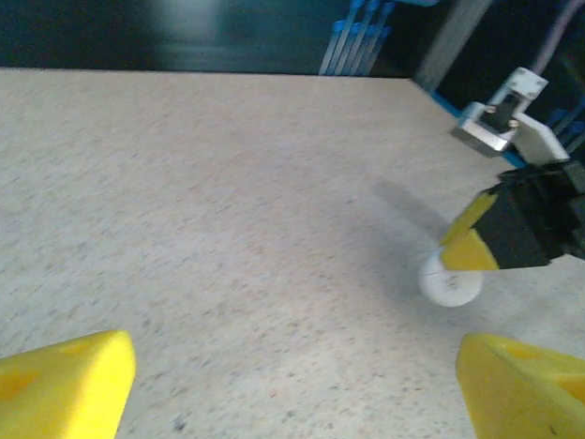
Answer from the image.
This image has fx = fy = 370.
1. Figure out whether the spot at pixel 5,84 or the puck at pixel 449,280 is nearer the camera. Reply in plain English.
Out of the puck at pixel 449,280 and the spot at pixel 5,84, closest to the camera is the puck at pixel 449,280.
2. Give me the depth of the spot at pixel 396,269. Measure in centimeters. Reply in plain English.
The spot at pixel 396,269 has a depth from the camera of 37.3cm.
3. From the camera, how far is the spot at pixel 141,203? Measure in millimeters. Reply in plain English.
The distance between the lens and the spot at pixel 141,203 is 330mm.
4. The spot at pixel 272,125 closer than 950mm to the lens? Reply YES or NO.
YES
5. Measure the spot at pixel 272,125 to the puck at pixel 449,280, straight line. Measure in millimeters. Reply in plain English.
distance from the spot at pixel 272,125 to the puck at pixel 449,280 is roughly 303mm
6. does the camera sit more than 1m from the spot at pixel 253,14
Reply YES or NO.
NO
